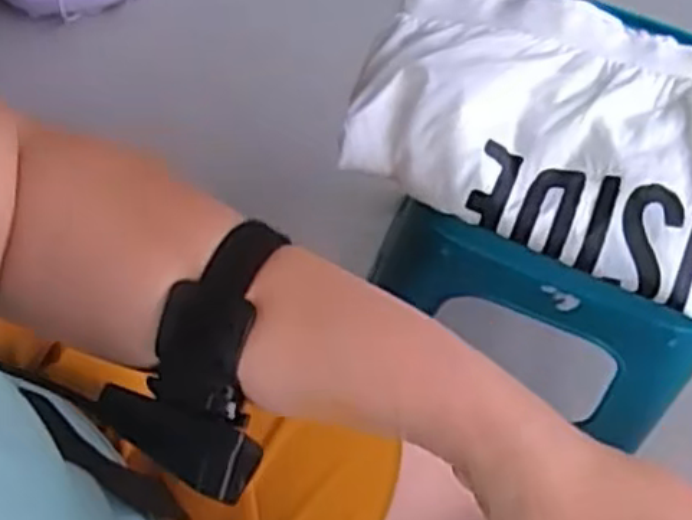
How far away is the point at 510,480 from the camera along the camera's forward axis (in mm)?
344

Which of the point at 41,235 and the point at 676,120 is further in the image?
the point at 676,120

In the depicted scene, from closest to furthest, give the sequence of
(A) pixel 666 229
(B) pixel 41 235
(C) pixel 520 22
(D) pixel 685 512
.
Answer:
(D) pixel 685 512
(B) pixel 41 235
(A) pixel 666 229
(C) pixel 520 22

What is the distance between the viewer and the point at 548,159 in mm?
738

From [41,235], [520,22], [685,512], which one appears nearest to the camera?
[685,512]

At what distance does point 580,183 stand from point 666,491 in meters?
0.415

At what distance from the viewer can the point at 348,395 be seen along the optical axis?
1.199 feet

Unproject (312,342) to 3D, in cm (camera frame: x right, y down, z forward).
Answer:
(-1.3, 3.3, 36.4)

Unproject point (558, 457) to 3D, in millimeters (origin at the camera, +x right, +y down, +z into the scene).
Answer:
(78, 72, 339)

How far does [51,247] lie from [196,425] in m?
0.096

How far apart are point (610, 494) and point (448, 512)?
28.5 centimetres

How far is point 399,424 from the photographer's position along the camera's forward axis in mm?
363

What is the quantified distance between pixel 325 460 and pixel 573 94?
383 millimetres

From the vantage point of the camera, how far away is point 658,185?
27.90 inches

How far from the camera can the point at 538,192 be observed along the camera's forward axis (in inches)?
28.74

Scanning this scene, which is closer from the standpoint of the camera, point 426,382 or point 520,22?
point 426,382

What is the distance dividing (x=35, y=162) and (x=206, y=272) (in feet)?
0.293

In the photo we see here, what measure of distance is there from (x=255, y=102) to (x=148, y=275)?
1.653 m

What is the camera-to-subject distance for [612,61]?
773mm

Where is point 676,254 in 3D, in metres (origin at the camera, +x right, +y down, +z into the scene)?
(0.250, -0.004, 0.703)

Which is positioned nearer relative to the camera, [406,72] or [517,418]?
[517,418]

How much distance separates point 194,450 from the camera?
37.6cm

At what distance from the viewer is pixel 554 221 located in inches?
28.42
